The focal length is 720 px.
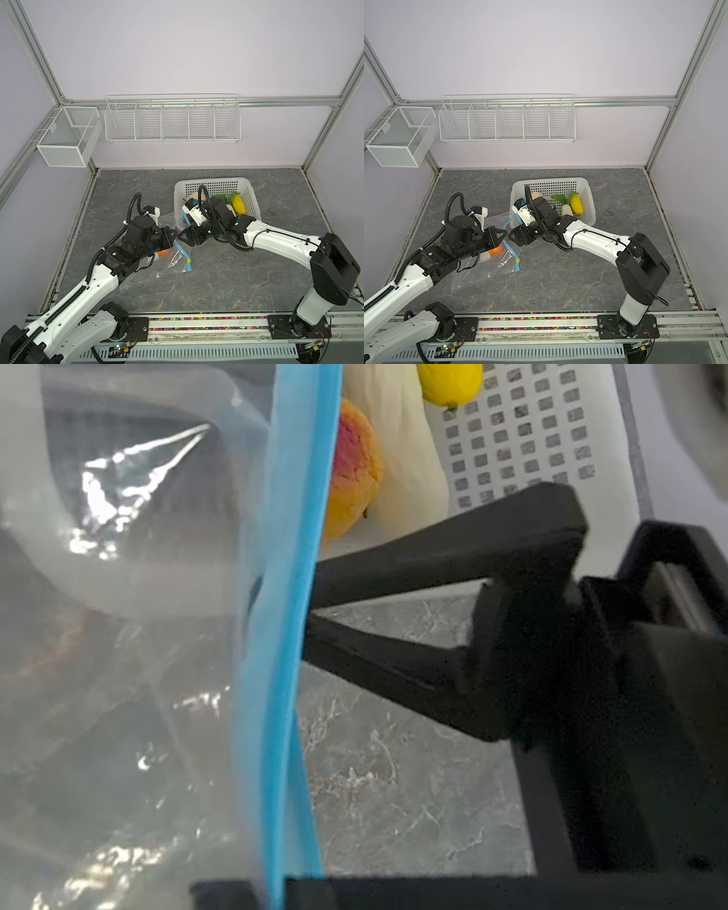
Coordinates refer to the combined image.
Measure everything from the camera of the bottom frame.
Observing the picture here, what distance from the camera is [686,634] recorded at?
14.5cm

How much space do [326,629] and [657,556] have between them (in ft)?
0.253

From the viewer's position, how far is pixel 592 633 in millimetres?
173

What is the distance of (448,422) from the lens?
44.3cm

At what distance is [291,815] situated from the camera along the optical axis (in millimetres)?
103

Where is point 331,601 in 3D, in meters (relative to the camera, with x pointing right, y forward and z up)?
(-0.008, 0.171, 0.008)

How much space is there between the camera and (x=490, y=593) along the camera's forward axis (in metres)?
0.180

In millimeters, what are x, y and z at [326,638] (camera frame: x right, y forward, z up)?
(-10, 182, 1)

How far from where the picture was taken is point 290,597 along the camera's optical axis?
0.333 feet

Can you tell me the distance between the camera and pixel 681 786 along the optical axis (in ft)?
0.417

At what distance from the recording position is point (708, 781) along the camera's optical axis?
4.75 inches

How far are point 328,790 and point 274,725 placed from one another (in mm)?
275

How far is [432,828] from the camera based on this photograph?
0.418m

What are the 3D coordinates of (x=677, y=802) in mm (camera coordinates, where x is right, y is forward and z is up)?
(48, 128, -23)
